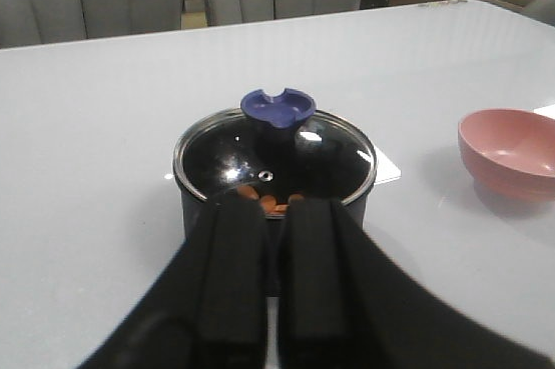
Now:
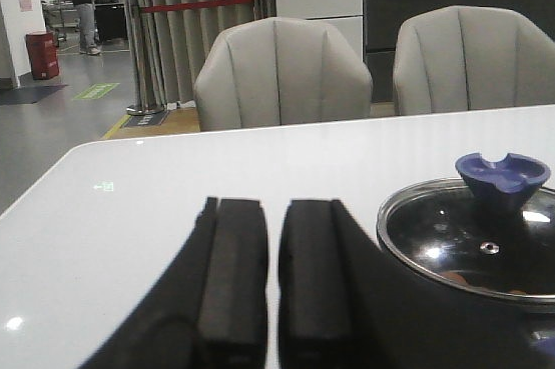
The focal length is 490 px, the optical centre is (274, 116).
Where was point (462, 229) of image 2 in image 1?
[244, 160]
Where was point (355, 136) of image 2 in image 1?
[163, 51]
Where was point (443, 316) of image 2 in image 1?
on the gripper
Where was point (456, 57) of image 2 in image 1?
out of view
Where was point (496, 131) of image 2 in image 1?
[292, 42]
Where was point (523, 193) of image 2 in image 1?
[292, 127]
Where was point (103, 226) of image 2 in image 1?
out of view
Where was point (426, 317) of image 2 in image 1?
on the gripper
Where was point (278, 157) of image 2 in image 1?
[80, 79]
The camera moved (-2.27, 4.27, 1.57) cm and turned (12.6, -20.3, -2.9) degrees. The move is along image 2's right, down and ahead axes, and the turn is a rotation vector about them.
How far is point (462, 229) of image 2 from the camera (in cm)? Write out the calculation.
Same point in image 1: (244, 160)
Lens distortion: small
Without the rotation = (244, 160) rotated by (-12.6, 20.3, 2.9) degrees = (420, 281)
Parallax in y = 281 - 229 = 52 px
Pixels from centre = 281 - 116 = 165 px
Depth = (focal length * move down - pixels from centre * move ahead) / parallax = (490 * 4.27 - 165 * 1.57) / 52 = (2092.3 - 259.05) / 52 = 1833.25 / 52 = 35.3 cm
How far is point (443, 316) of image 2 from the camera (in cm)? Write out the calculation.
Same point in image 1: it moves with the camera, so can't triangulate
Depth ~ 7.7 cm
